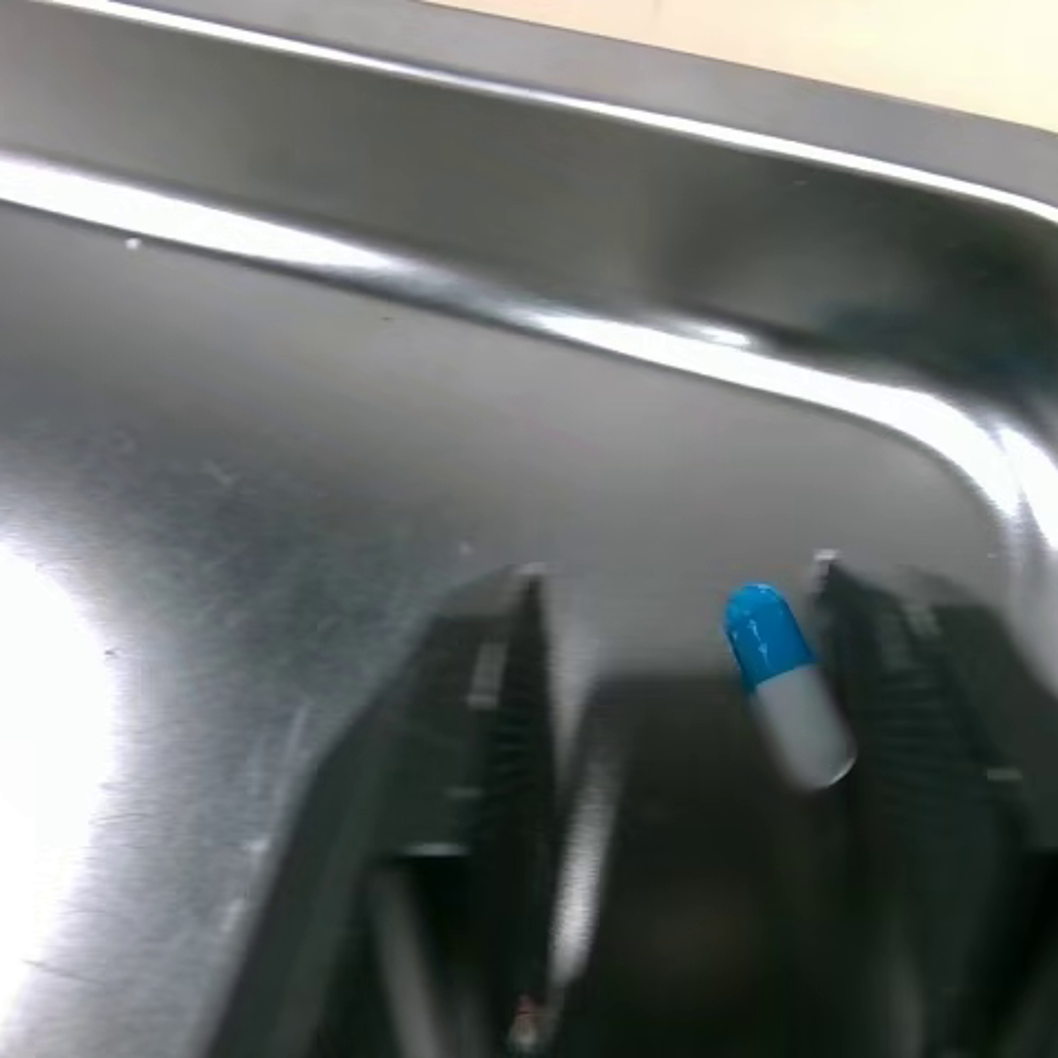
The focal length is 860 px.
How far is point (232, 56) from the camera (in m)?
0.11
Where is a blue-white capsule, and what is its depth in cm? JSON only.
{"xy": [799, 717], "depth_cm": 9.2}
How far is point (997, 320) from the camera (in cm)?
10.1
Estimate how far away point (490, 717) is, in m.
0.07
